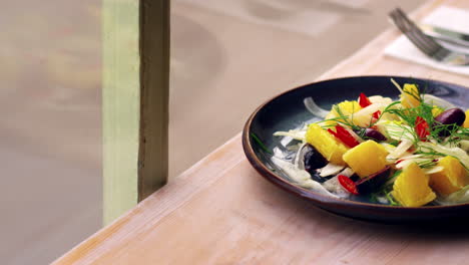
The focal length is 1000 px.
In the actual world, the black olive at (373, 181) is how far from the spot at (85, 4)? Around 27.7cm, point to point.
Camera distance of the red chili pepper at (344, 137)? The camera is 77.2cm from the red chili pepper at (344, 137).
Quick one: depth of the black olive at (373, 181)? Around 74.6cm.
